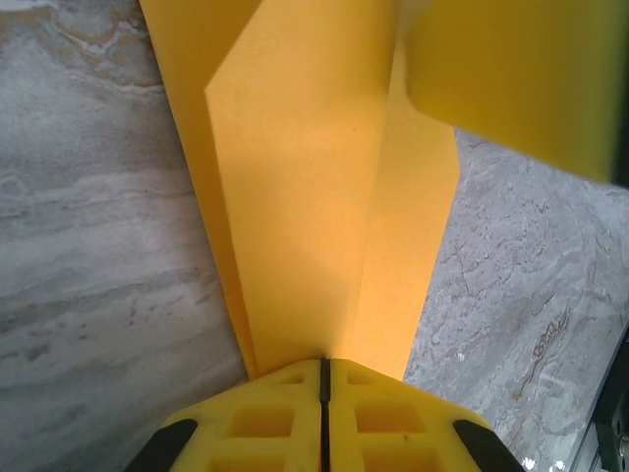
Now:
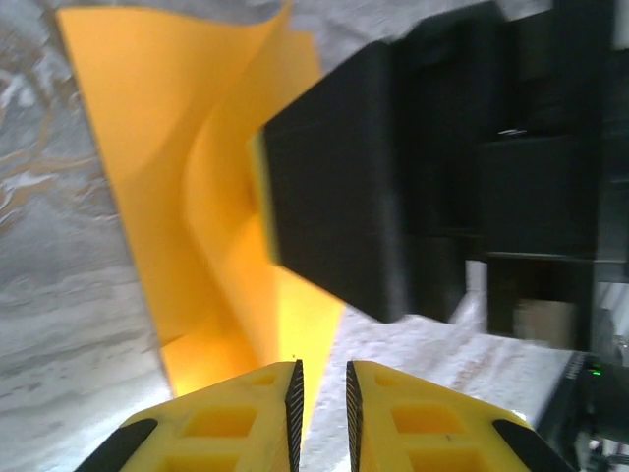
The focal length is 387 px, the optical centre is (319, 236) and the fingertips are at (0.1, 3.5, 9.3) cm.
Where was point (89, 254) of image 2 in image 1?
[116, 144]
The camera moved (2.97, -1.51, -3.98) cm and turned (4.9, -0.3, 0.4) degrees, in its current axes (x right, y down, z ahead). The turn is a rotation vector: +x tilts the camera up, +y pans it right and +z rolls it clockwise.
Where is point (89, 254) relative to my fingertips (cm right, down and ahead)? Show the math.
Match in image 1: (116, 144)
Lens distortion: small
Without the rotation = (116, 144) rotated by (-4.9, 0.3, -0.4) degrees = (121, 180)
Shift in y = 180 − 254 = -74 px
Pixels from centre = 180 − 236 = -56 px
Depth = (focal length × move down − pixels from centre × move ahead) ÷ shift = (387 × (-1.51) − (-56) × (-3.98)) ÷ (-74) = (-584.37 − 222.88) ÷ (-74) = -807.25 ÷ (-74) = 10.9 cm
Right of the camera = (x − centre x) × depth ÷ focal length = (89 − 319) × 10.9 ÷ 387 = -6.5 cm
Down from the camera = (y − centre y) × depth ÷ focal length = (254 − 236) × 10.9 ÷ 387 = 0.5 cm
From the fingertips = (right, down, depth) − fingertips = (-6.5, 0.5, 10.9) − (0.1, 3.5, 9.3) = (-6.6, -3.0, 1.6) cm
Is that point where the fingertips would close? no
